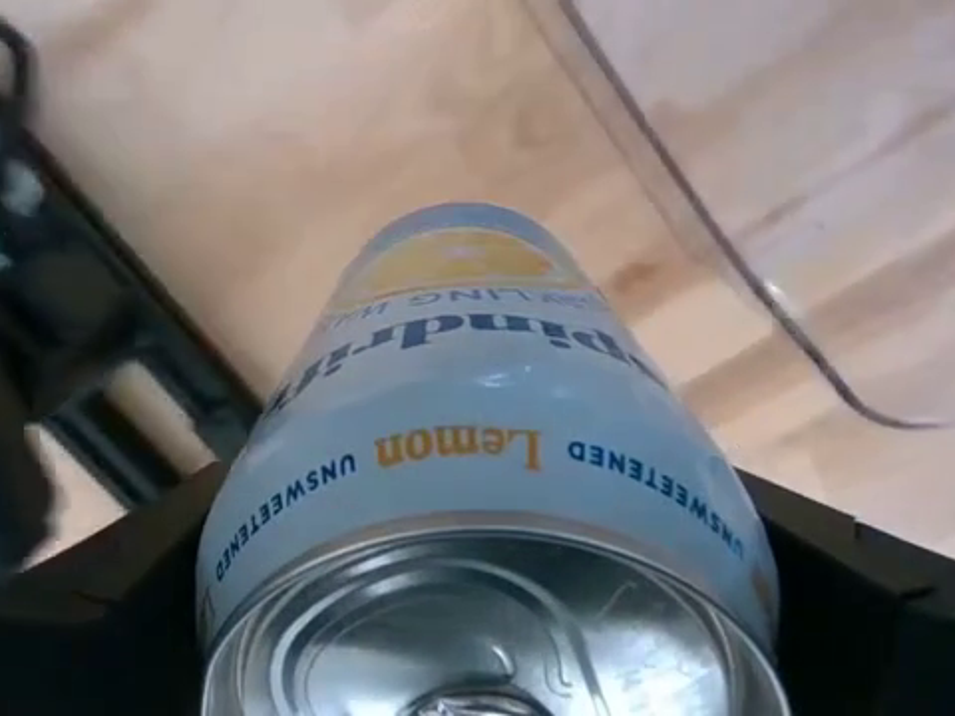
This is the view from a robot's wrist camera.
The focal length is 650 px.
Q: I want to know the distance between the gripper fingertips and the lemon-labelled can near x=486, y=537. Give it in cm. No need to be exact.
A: Roughly 6cm.
